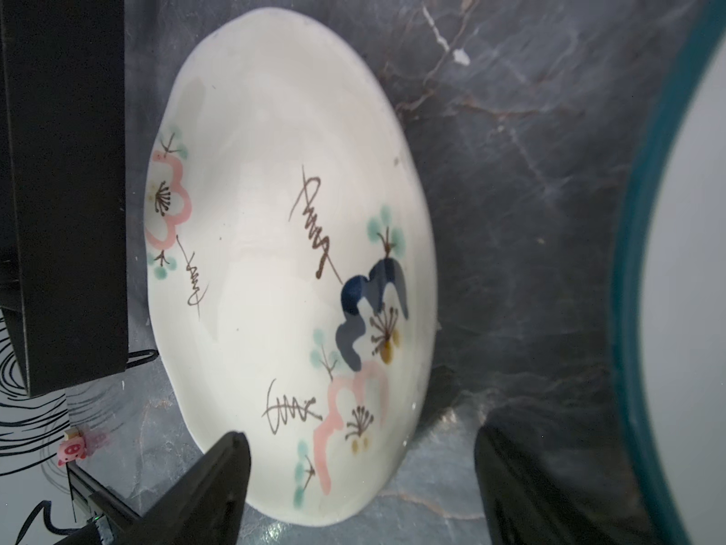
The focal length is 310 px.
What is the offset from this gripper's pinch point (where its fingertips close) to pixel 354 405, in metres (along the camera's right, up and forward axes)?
(-0.002, 0.003, 0.020)

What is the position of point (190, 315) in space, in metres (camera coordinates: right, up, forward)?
(-0.108, -0.025, 0.191)

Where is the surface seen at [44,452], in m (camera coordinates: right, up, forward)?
(-0.595, -0.315, 0.566)

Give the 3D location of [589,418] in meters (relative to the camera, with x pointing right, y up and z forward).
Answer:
(0.059, -0.036, 0.080)

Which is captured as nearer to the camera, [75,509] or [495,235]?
[495,235]

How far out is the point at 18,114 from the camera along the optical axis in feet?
0.514

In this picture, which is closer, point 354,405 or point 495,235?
point 495,235

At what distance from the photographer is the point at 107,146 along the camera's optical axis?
0.618 feet

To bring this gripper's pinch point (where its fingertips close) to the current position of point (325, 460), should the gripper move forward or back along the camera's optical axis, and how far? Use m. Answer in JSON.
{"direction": "forward", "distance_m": 0.028}

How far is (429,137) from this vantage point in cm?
9.8

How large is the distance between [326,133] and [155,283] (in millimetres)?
154

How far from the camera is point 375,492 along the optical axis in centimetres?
9.7

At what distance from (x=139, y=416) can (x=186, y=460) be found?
0.103 m

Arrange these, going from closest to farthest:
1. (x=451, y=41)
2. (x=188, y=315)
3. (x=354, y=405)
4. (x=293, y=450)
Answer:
(x=451, y=41), (x=354, y=405), (x=293, y=450), (x=188, y=315)

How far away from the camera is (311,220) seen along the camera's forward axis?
125 mm

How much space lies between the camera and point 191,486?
0.069 m

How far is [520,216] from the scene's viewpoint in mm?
85

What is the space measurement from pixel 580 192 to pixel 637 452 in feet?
0.175

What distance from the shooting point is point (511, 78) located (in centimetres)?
8.3

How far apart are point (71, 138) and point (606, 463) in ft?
0.908

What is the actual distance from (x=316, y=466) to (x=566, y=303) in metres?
0.109

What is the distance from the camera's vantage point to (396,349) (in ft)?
0.311

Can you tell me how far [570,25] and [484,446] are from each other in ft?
0.346

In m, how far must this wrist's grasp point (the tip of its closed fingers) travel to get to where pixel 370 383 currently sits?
0.020

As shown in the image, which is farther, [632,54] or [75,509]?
[75,509]

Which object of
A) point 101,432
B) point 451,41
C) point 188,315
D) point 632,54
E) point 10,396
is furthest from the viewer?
point 10,396

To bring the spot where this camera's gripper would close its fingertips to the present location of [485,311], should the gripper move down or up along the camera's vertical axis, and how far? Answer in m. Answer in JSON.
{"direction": "up", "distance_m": 0.039}
